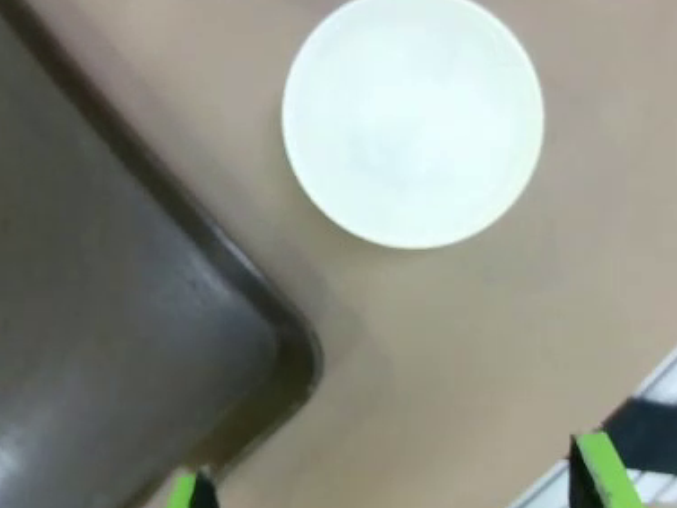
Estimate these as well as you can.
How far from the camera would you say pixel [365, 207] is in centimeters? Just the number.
27
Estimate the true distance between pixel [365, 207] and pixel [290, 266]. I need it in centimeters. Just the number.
7
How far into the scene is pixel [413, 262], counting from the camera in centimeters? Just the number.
32
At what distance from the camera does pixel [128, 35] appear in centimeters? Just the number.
30
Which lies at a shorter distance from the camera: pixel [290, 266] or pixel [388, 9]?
pixel [388, 9]
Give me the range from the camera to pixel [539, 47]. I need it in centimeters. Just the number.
31
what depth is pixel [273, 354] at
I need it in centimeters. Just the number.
32
